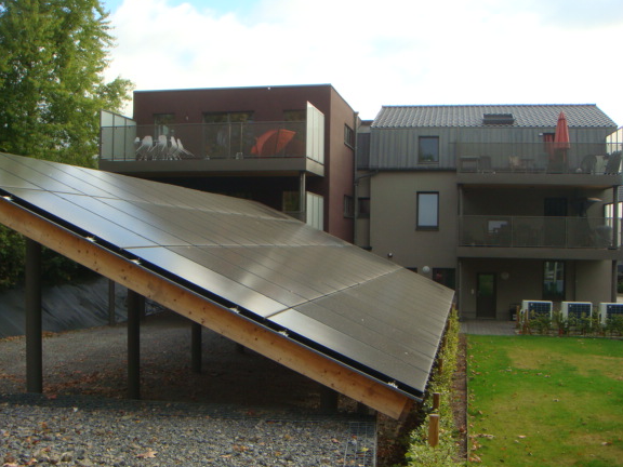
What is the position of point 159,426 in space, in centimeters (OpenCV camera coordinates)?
(-153, 194, 677)

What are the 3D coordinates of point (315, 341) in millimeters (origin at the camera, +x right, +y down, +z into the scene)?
(37, 1067, 6662)

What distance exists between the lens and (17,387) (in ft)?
34.7

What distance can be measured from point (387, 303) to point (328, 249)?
516 centimetres

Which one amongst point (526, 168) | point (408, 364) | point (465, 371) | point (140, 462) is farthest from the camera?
point (526, 168)

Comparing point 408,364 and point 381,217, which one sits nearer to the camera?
point 408,364

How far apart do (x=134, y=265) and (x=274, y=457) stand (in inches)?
102

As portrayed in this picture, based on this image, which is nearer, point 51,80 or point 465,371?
point 465,371

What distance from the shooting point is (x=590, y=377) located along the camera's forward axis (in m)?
15.2

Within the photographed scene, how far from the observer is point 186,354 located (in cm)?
1514

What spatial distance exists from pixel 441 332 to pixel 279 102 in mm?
15899

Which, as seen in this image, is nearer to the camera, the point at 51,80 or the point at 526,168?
the point at 526,168

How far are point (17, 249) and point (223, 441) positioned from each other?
1423cm

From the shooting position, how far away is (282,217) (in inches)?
767

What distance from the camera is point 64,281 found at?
2090cm

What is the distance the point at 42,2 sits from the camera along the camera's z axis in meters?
29.0

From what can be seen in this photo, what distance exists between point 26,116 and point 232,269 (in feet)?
77.6

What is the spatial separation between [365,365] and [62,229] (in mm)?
3684

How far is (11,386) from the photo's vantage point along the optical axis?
10684mm

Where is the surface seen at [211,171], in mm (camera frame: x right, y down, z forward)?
(-3160, -1965, 21184)

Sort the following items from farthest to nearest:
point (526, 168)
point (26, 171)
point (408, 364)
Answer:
point (526, 168) → point (26, 171) → point (408, 364)

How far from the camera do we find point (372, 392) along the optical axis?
6380mm

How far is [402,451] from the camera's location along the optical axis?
7785 mm
